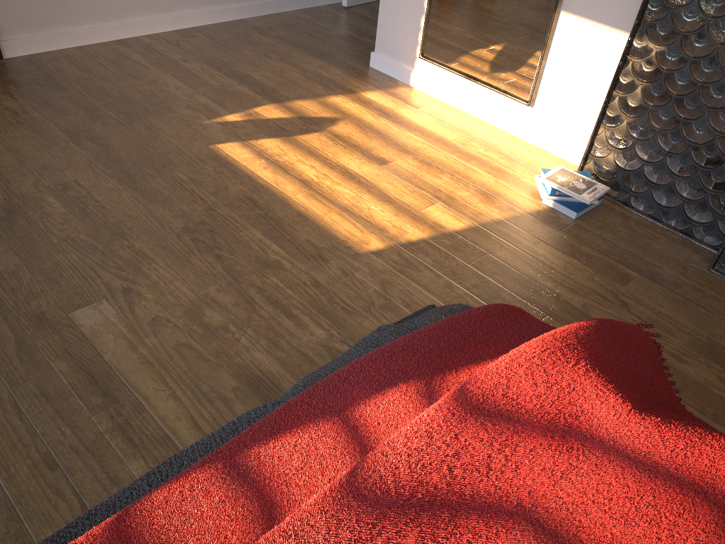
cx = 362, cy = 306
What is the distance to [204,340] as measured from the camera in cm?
175

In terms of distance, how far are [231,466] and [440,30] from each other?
272 centimetres

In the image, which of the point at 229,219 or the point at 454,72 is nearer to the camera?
the point at 229,219

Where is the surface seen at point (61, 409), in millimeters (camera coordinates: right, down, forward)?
(-734, 250, 1527)

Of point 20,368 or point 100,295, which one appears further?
point 100,295

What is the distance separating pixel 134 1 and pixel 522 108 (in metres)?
2.15

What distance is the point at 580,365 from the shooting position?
95cm

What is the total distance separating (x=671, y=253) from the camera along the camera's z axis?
2.31m

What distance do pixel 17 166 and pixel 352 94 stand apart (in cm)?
157

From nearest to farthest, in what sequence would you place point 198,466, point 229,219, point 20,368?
point 198,466
point 20,368
point 229,219

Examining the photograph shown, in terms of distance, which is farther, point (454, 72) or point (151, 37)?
point (151, 37)

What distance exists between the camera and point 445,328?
1130mm

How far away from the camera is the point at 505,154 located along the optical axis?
110 inches

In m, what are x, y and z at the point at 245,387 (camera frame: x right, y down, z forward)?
(-0.31, 0.21, 1.64)

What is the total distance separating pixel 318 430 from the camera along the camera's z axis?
910mm

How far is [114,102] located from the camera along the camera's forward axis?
2821 mm

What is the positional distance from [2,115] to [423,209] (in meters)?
1.81

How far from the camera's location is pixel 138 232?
6.88 ft

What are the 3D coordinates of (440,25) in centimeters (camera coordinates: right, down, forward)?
(37, -135, 301)

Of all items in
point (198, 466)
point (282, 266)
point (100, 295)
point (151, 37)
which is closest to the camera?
point (198, 466)

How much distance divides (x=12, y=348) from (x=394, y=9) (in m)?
2.48

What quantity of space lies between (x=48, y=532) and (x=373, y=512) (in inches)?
36.5

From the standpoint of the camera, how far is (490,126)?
3.01 m
